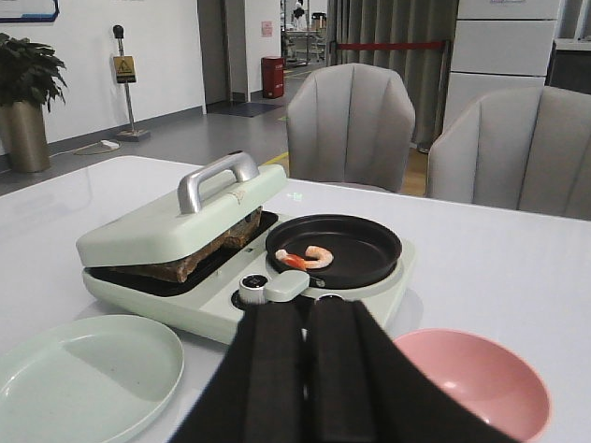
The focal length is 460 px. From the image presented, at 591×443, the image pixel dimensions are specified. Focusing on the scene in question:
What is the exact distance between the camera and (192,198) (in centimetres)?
48.4

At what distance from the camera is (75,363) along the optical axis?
1.552ft

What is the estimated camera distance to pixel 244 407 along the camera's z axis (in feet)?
0.248

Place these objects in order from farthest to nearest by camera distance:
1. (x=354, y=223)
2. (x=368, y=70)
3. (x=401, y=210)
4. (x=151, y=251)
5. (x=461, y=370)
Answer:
(x=368, y=70)
(x=401, y=210)
(x=354, y=223)
(x=151, y=251)
(x=461, y=370)

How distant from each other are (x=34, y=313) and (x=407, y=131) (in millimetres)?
1380

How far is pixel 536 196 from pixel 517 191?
4.9cm

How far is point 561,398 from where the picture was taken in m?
0.439

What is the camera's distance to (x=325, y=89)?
5.836ft

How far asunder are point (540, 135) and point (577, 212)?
0.712 feet

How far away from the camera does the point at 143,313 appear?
50.8 cm

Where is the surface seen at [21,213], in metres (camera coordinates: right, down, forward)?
(-0.498, -0.015, 0.844)

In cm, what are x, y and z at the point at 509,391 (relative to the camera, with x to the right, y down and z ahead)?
(17.9, 14.2, 39.3)

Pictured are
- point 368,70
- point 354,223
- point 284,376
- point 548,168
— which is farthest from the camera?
point 368,70

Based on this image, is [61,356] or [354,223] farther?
[354,223]

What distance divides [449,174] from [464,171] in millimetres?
45

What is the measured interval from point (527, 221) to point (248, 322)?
81.6 cm

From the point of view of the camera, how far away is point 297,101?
1.737 meters

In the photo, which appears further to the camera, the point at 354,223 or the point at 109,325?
the point at 354,223

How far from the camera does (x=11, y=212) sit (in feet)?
2.783

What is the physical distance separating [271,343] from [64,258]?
68.5 centimetres

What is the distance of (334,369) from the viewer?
0.087 meters

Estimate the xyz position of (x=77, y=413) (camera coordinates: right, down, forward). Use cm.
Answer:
(-19.3, 17.0, 41.4)

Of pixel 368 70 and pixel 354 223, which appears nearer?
pixel 354 223
